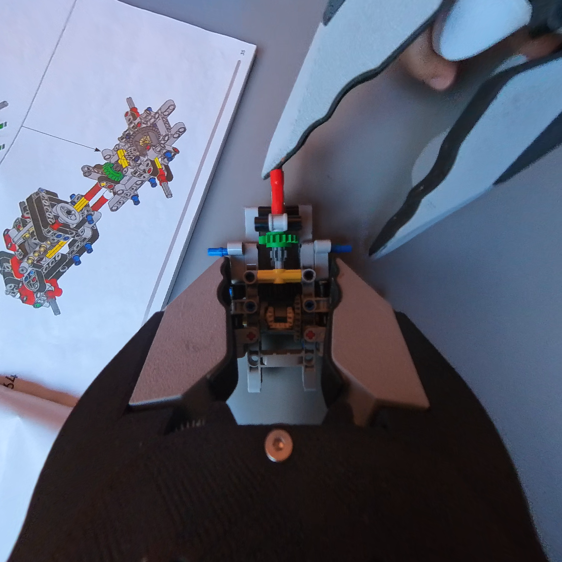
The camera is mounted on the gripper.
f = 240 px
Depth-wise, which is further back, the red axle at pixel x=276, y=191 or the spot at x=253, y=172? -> spot at x=253, y=172
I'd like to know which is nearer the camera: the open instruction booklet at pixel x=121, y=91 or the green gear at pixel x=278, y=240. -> green gear
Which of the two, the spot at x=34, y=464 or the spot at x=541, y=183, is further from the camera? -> spot at x=541, y=183
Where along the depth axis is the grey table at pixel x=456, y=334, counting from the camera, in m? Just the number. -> 0.157
